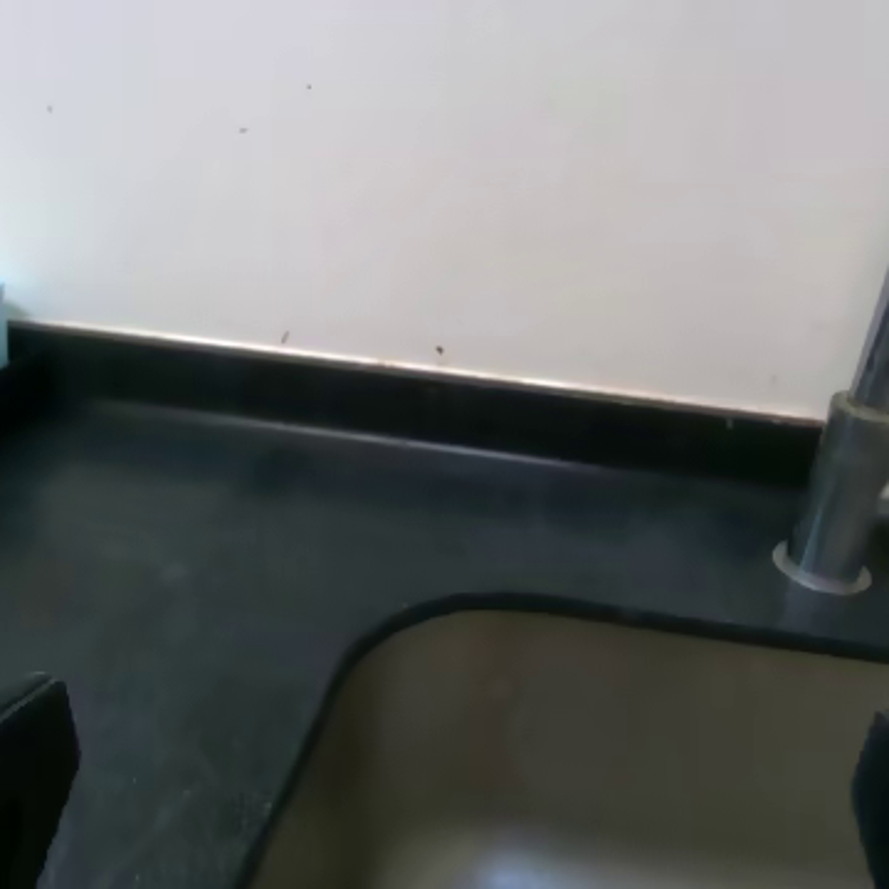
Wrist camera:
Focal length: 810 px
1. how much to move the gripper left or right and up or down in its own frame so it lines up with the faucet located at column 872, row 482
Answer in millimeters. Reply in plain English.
The sideways and vertical offset from the gripper's axis to the faucet located at column 872, row 482 is 178 mm to the right and 107 mm down.
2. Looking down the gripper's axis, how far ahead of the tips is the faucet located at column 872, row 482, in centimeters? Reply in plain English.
The along-axis distance from the fingertips to the faucet located at column 872, row 482 works out to 24.6 cm.
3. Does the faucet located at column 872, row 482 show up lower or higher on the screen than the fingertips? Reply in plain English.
In the photo, the faucet located at column 872, row 482 appears higher than the fingertips.
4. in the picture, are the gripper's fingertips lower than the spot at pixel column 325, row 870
No.
